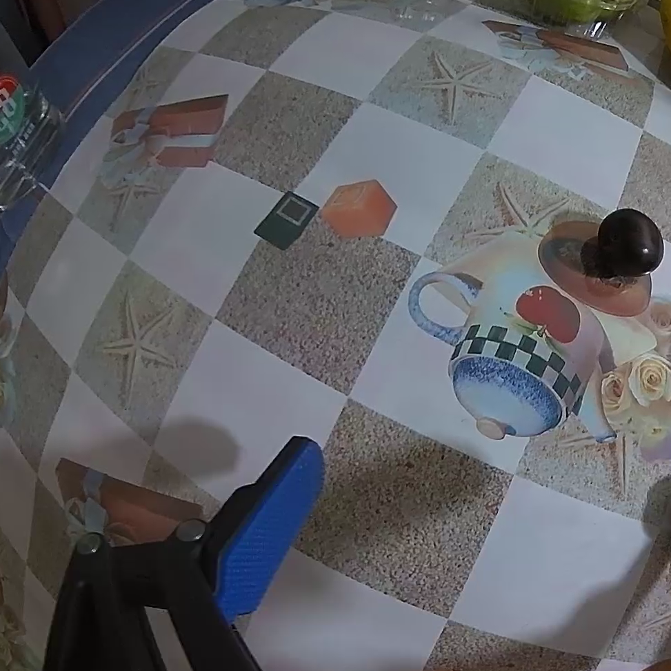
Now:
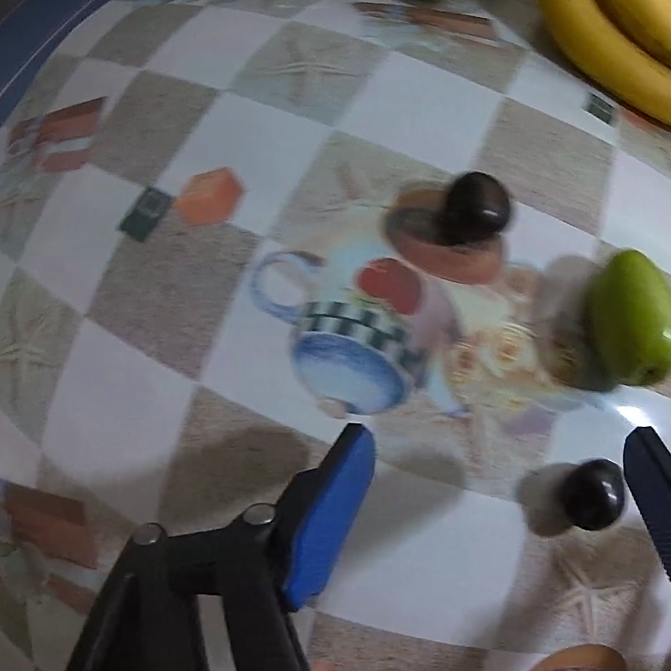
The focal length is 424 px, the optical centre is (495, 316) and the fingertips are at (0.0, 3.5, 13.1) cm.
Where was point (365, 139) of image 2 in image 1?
[517, 164]
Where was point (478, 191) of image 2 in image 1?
[637, 229]
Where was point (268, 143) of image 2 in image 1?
[417, 159]
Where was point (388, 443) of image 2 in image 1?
[541, 464]
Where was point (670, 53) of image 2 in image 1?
out of view
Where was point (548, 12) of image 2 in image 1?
out of view
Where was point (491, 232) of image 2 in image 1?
[647, 269]
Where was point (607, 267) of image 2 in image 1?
out of view
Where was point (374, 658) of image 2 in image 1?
[496, 664]
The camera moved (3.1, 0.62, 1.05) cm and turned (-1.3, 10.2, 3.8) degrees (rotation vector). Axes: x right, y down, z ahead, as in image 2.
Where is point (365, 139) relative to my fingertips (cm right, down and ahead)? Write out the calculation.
Same point in image 1: (517, 164)
Lens distortion: too large to triangulate
Depth ≈ 17.2 cm
Right of the camera ≈ -5.8 cm
Down from the camera ≈ -7.9 cm
Offset = (right, down, depth) - fingertips = (-5.8, -7.9, 17.2) - (0.0, 3.5, 13.1) = (-5.8, -11.4, 4.1) cm
Is that point where the fingertips would close? no
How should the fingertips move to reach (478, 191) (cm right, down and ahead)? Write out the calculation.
Same point in image 1: (637, 229)
Lens distortion: too large to triangulate
Depth ≈ 15.6 cm
Right of the camera = (x - centre x) × depth / focal length = (478 - 495) × 15.6 / 424 = -0.6 cm
Down from the camera = (y - centre y) × depth / focal length = (191 - 316) × 15.6 / 424 = -4.6 cm
Offset = (right, down, depth) - fingertips = (-0.6, -4.6, 15.6) - (0.0, 3.5, 13.1) = (-0.6, -8.1, 2.5) cm
Is that point where the fingertips would close? no
